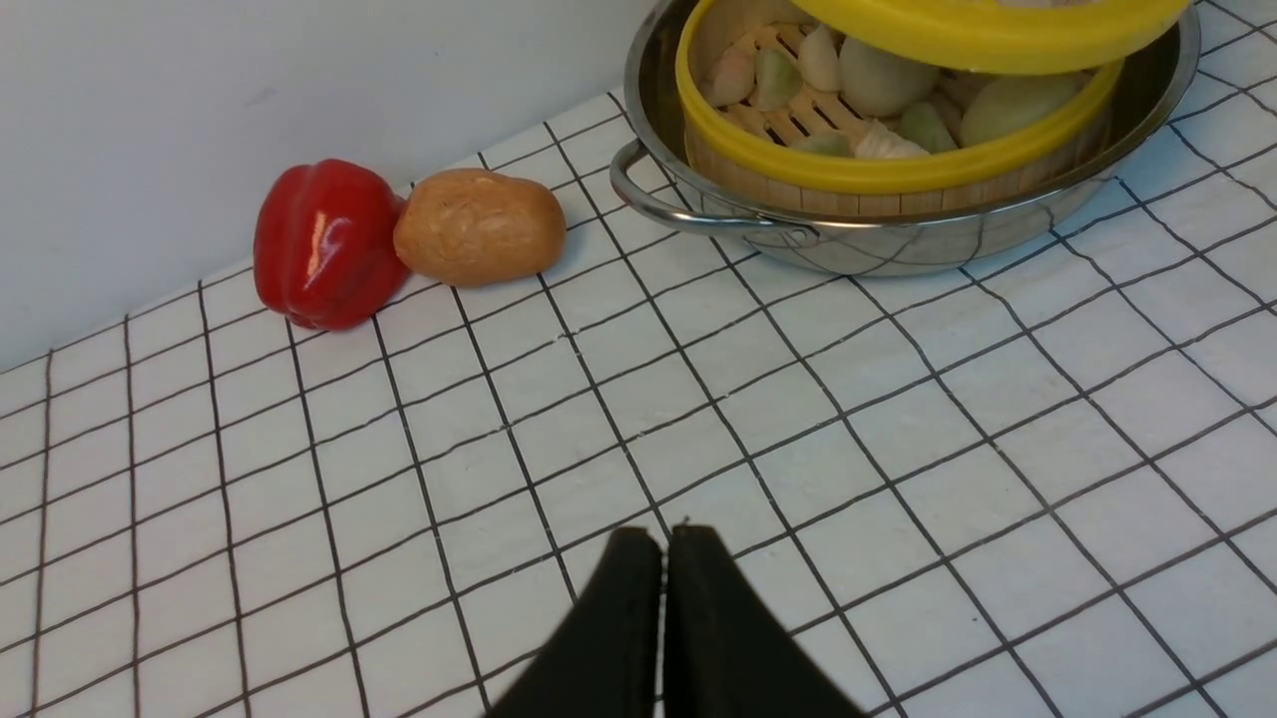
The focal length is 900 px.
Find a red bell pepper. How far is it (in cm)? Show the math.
Pixel: (330, 272)
Opposite edges: (331, 159), (331, 330)
Size in the image = 330 - 159 = 171 px
True size ~ 9.1 cm
Depth = focal length * true size / size in the image = 900 * 9.1 / 171 = 47.9 cm
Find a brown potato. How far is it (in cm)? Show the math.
Pixel: (481, 230)
Opposite edges: (395, 227), (565, 227)
Size in the image = 565 - 395 = 170 px
True size ~ 8.9 cm
Depth = focal length * true size / size in the image = 900 * 8.9 / 170 = 47.1 cm
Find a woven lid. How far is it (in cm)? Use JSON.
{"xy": [982, 36], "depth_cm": 34.9}
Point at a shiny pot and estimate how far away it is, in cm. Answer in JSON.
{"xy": [920, 242], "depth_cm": 40.6}
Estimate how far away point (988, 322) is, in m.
0.428
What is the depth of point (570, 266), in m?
0.502
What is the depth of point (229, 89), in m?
0.495
